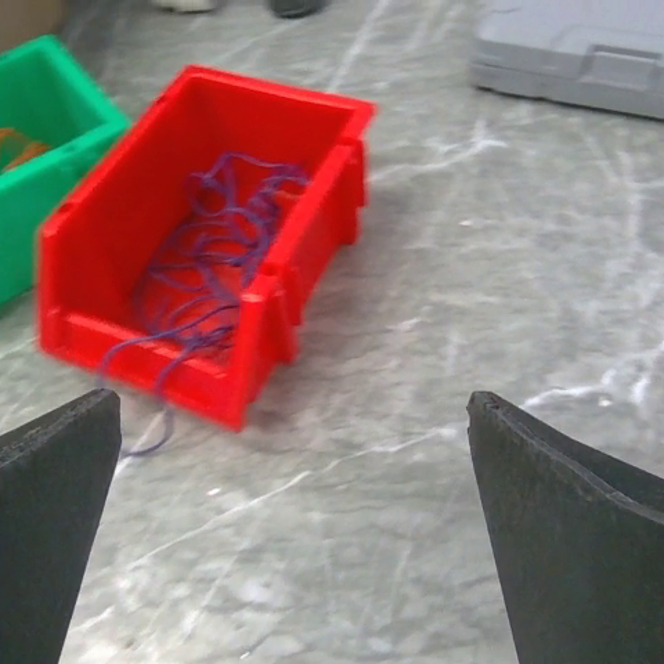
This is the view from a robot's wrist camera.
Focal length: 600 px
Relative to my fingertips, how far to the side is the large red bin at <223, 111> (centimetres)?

Something like 4.9 cm to the left.

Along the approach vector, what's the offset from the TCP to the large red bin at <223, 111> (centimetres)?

24.6 cm along the approach axis.

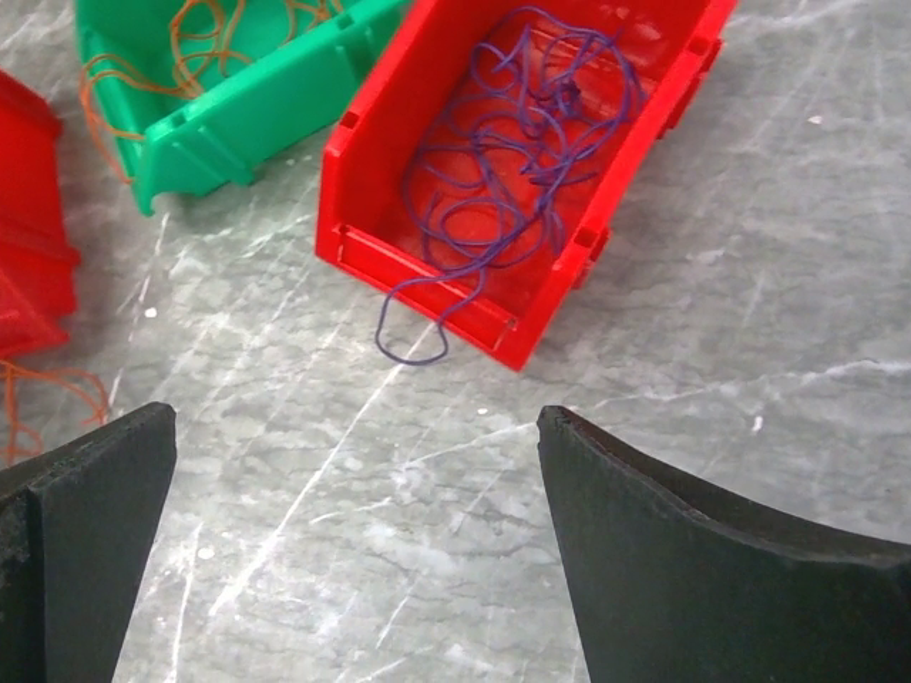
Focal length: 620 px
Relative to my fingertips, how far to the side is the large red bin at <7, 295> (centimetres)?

Something like 18.7 cm to the left.

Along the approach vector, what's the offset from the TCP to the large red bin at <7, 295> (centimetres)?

14.1 cm along the approach axis.

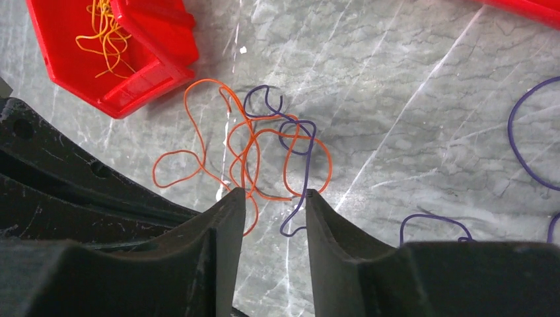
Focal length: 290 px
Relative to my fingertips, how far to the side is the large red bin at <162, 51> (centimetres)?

Something like 9.1 cm to the left.

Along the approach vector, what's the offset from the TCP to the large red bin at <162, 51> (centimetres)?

12.5 cm along the approach axis.

